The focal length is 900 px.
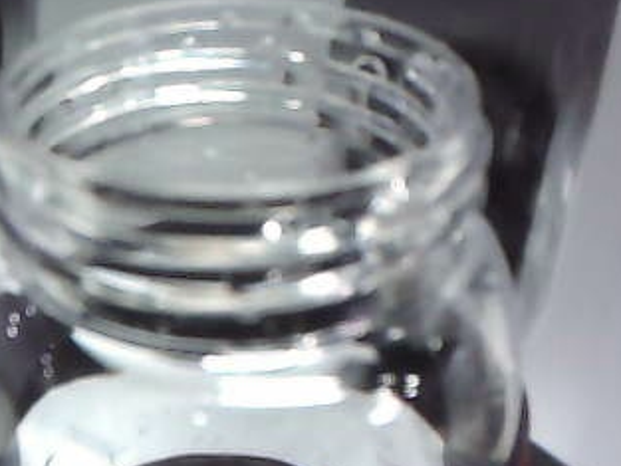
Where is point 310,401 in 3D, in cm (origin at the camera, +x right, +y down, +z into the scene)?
(0.0, 1.4, 7.8)

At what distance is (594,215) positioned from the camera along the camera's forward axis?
18.6 cm

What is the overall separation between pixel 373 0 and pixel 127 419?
0.300 ft

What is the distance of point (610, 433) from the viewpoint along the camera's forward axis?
19.9 centimetres

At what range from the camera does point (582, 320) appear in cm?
19.9

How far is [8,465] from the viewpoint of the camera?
3.04 inches

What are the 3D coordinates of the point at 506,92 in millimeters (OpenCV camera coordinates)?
(32, -23, 153)

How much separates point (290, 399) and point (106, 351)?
0.65 inches

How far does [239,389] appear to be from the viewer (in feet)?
0.25

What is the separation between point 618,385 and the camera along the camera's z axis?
7.65 inches

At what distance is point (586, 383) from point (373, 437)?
0.14 meters

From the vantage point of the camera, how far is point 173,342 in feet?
0.26

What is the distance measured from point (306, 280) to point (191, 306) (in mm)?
10

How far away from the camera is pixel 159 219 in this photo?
76 mm

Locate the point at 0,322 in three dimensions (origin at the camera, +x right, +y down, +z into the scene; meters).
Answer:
(-0.028, 0.008, 0.081)

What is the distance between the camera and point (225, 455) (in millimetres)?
77
